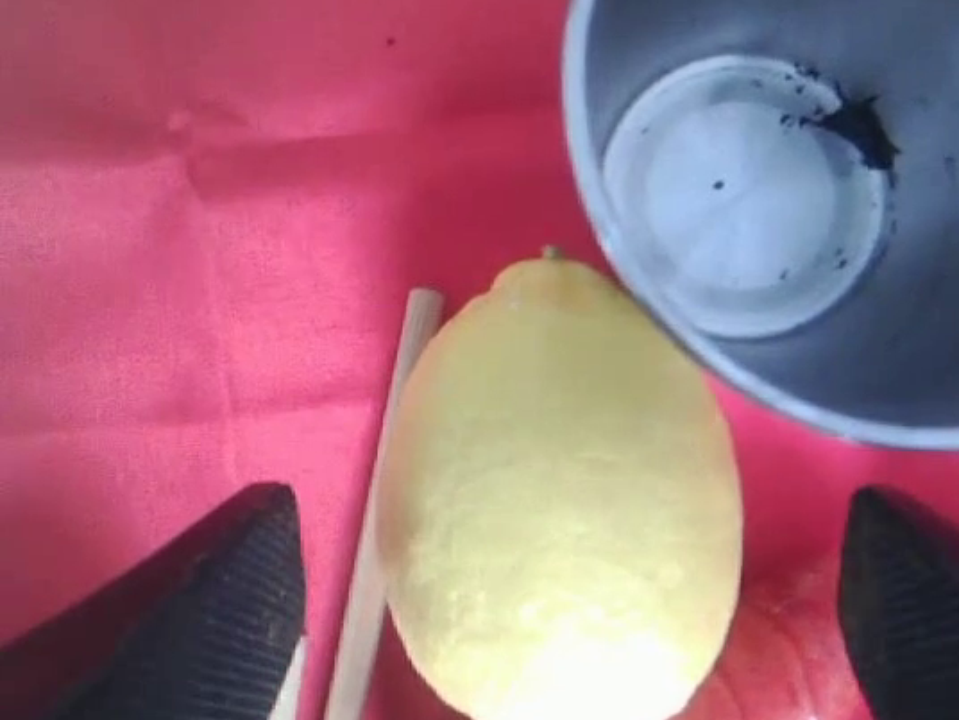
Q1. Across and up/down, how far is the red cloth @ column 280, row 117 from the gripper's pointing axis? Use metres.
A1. The gripper should go 0.055 m to the left and 0.048 m up.

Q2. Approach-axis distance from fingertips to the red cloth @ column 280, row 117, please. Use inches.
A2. Close to 2.6 in.

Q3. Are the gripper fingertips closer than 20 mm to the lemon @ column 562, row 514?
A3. yes

